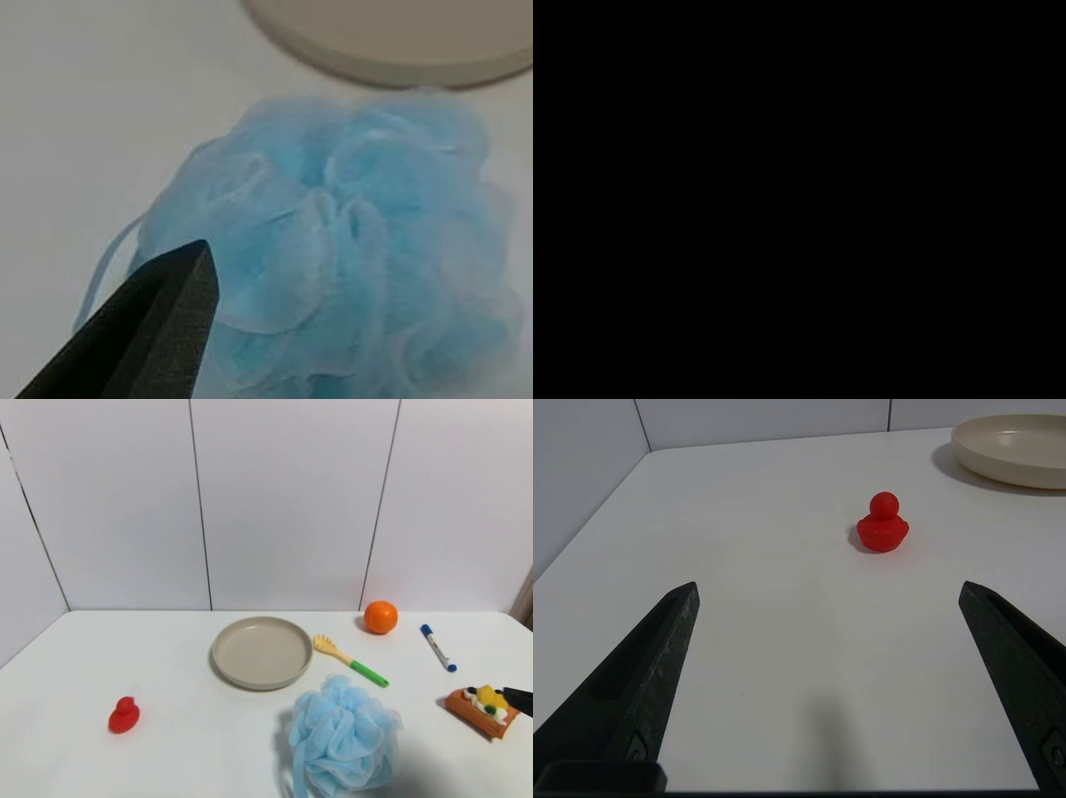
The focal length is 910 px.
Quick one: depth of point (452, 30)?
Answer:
19.3 inches
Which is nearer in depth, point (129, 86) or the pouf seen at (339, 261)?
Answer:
the pouf seen at (339, 261)
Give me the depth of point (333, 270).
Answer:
11.8 inches
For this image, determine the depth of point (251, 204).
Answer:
12.4 inches
